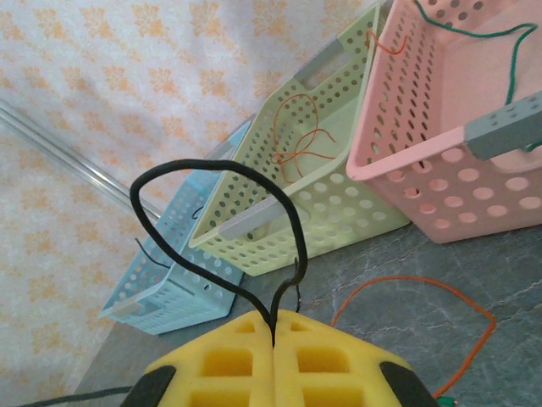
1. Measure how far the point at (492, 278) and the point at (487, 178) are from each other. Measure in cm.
5.7 cm
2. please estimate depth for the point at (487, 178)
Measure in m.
0.155 m
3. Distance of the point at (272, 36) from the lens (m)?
0.454 m
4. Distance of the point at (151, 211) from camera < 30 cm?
no
